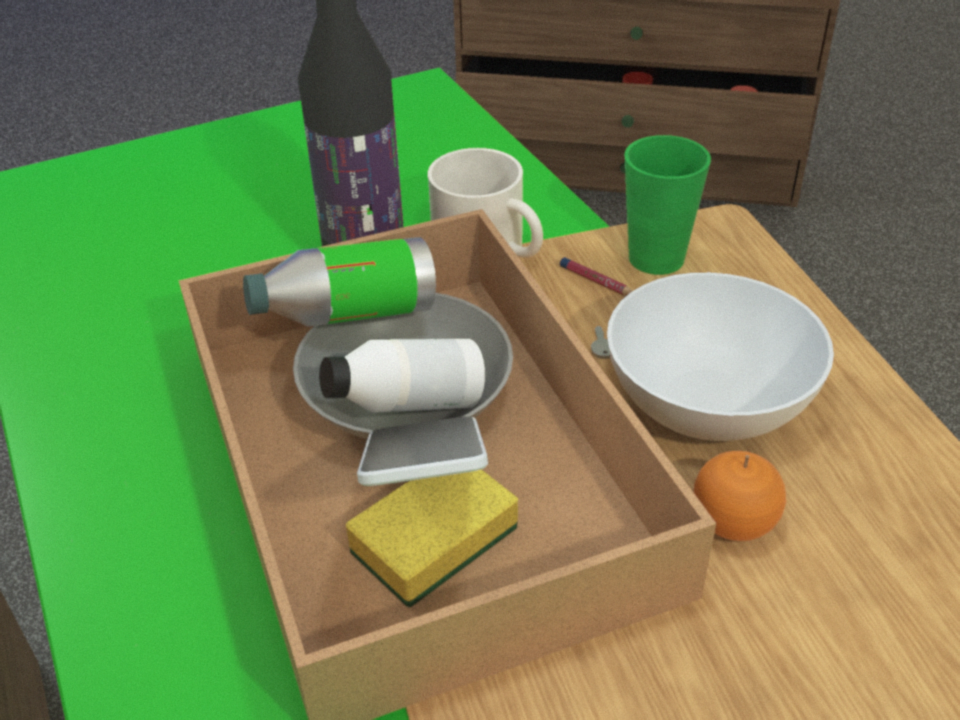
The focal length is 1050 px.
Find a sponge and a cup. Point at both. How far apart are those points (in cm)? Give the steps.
Sponge: at (431, 531), depth ≈ 68.7 cm
Cup: at (663, 200), depth ≈ 89.0 cm
Offset across the image ≈ 31.1 cm
Depth offset = 89.0 − 68.7 = 20.3 cm
Straight-line distance = √(offset across the image² + depth offset²) = √(31.1² + 20.3²) = 37.1 cm
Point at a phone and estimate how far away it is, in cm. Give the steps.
Pixel: (422, 451)
Edge pixels: (362, 459), (482, 442)
Apparent span = √((482 − 362)² + (459 − 442)²) = 121 px
Actual span ≈ 7.2 cm
Distance = focal length × actual span / apparent span = 1050 × 7.2 / 121 = 62.5 cm
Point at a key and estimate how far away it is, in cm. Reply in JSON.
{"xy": [600, 345], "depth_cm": 87.3}
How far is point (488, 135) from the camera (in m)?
1.156
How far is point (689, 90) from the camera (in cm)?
225.3
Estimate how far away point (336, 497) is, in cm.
75.3
